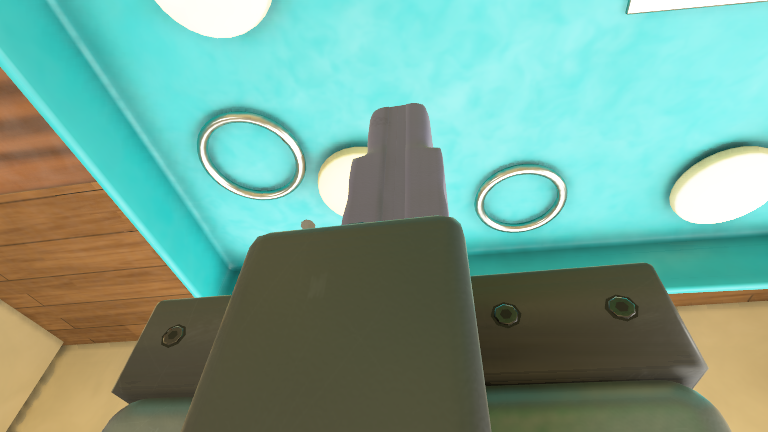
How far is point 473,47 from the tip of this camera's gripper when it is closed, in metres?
0.258

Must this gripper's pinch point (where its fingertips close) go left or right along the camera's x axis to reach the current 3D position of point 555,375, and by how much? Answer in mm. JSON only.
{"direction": "right", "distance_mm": 17}

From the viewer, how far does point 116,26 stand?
371mm

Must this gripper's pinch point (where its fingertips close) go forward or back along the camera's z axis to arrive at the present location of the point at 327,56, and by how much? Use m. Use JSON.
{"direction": "forward", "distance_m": 0.227}

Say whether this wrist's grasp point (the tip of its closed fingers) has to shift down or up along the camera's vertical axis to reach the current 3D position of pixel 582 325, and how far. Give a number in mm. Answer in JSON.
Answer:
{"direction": "down", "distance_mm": 47}

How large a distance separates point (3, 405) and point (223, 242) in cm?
260.7

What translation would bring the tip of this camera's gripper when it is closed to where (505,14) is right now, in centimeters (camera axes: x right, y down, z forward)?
(9.6, -14.2, 19.4)

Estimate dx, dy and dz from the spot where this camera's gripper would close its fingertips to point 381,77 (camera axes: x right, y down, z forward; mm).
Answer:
(-10, -104, 239)

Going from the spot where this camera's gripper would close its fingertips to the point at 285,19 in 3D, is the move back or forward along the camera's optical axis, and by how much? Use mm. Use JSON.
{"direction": "forward", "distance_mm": 205}

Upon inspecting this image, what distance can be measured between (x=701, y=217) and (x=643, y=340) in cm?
52.7

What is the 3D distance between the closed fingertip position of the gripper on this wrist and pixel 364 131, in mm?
291

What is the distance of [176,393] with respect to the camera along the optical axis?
0.229 ft

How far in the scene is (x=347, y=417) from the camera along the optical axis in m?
0.039

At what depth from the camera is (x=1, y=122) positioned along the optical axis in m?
0.466

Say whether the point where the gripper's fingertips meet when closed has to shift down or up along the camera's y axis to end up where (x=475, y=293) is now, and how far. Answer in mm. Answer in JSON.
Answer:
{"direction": "down", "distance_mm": 43}

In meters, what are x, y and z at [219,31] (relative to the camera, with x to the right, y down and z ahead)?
(-0.140, -0.157, 0.349)

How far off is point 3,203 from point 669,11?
2.263 meters

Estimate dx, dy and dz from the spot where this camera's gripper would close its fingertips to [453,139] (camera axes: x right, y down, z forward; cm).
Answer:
(6.7, -5.3, 28.5)

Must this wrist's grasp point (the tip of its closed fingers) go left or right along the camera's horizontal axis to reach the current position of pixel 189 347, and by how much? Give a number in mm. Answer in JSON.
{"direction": "left", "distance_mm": 43}

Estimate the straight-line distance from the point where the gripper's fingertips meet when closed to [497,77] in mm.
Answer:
274
